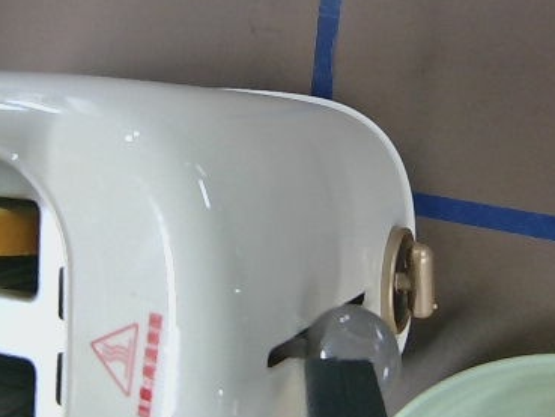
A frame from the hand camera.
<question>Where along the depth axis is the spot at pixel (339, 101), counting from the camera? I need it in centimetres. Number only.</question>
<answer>30.8</answer>
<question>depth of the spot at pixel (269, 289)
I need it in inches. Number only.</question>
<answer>6.5</answer>
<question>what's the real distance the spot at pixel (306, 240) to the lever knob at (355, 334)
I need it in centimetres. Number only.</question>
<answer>2.8</answer>
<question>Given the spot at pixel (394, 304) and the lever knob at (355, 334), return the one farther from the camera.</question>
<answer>spot at pixel (394, 304)</answer>
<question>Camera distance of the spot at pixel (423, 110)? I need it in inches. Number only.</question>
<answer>11.5</answer>
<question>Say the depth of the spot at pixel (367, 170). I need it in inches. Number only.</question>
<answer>9.7</answer>
